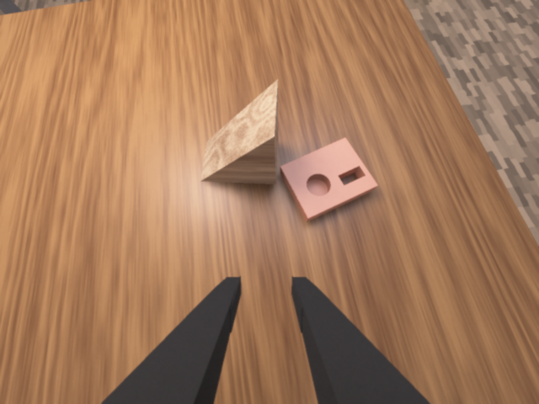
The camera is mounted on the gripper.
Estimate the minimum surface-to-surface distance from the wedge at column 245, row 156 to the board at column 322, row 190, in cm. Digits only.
0.4

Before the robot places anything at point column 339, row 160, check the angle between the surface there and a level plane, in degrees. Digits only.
0

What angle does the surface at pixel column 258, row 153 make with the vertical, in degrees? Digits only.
0

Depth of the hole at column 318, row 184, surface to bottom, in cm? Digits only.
1.6

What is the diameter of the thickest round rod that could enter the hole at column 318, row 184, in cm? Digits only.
2.7

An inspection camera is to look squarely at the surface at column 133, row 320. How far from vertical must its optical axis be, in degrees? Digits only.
0

